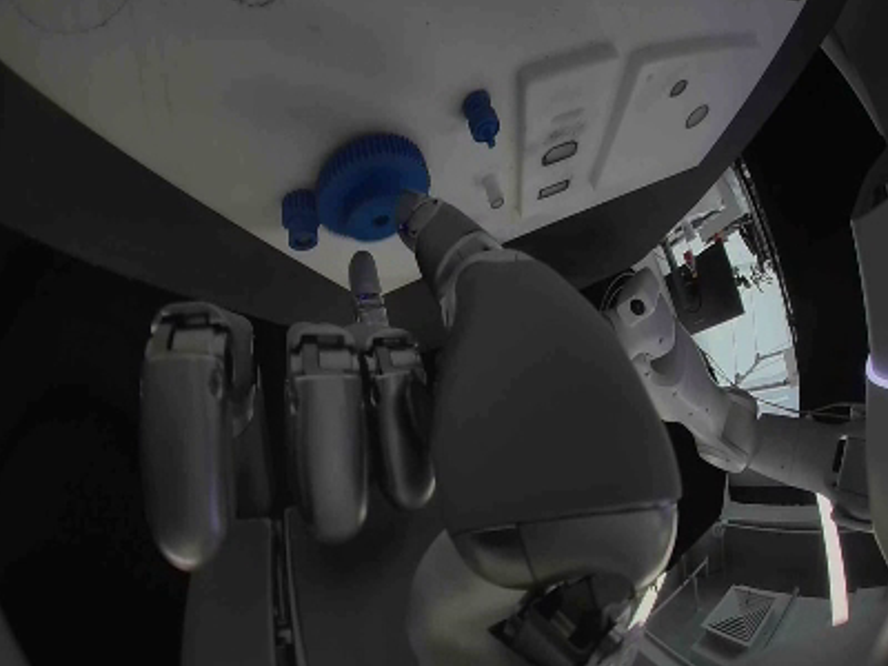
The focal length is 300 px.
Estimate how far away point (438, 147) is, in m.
0.149
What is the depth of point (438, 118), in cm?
13.2
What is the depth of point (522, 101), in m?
0.128
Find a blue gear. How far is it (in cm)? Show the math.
Pixel: (360, 185)
Opposite edges: (333, 229), (406, 141)
Apparent size = √((406 − 333)² + (229 − 141)²) = 114 px
Actual size ≈ 5.4 cm
Distance from the camera = focal length × actual size / apparent size = 300 × 5.4 / 114 = 14.2 cm
